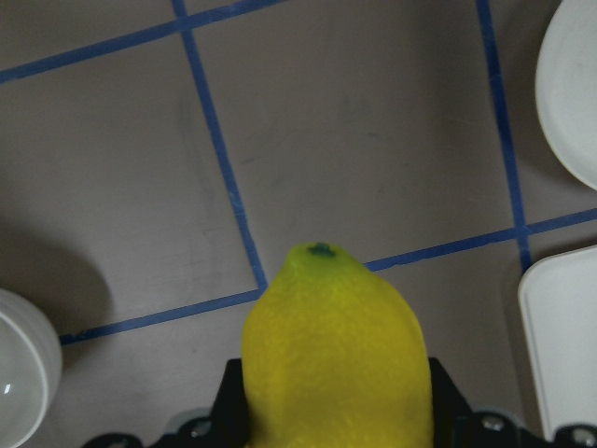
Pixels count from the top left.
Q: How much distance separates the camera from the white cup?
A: Somewhere near 33.3 centimetres.
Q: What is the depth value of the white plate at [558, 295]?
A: The camera is 39.5 centimetres from the white plate at [558, 295].
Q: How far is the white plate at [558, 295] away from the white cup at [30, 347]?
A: Roughly 44.9 centimetres.
